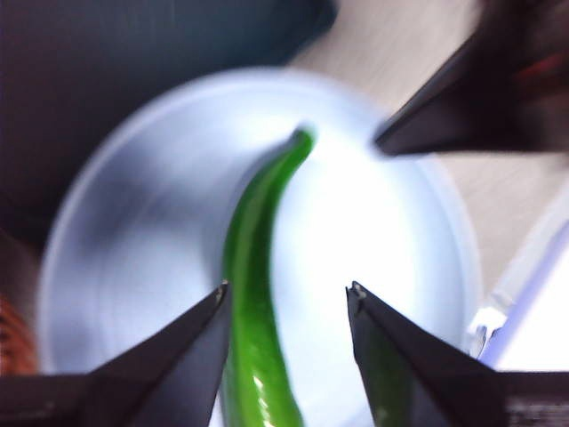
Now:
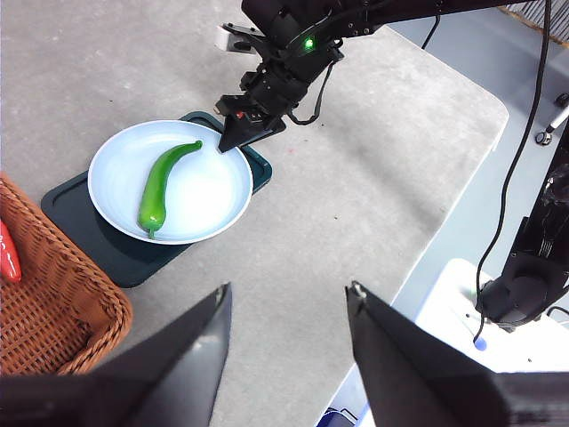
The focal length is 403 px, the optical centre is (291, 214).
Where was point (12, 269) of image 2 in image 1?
out of view
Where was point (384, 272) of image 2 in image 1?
[498, 230]
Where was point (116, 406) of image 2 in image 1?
on the gripper
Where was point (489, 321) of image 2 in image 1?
out of view
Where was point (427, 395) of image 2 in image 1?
on the gripper
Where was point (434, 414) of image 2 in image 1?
on the gripper
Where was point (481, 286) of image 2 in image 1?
out of view
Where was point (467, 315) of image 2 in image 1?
out of view
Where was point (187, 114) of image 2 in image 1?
out of view
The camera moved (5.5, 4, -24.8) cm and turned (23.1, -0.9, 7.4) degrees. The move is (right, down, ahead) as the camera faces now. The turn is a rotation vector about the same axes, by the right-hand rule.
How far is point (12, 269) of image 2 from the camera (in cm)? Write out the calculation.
Match in image 1: out of view, so can't triangulate
Estimated depth: about 40.7 cm
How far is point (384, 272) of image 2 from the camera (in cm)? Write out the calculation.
Match in image 1: (498, 230)
Lens distortion: small
Corrected for the turn = (498, 230) rotated by (-23.1, 0.9, -7.4) degrees = (537, 374)
Shift in x = 537 - 384 = 153 px
Pixels from centre = 537 - 291 = 246 px
Depth = (focal length * move right - pixels from centre * move ahead) / shift = (403 * 5.5 - 246 * (-24.8)) / 153 = (2216.5 - (-6100.8)) / 153 = 8317.3 / 153 = 54.4 cm
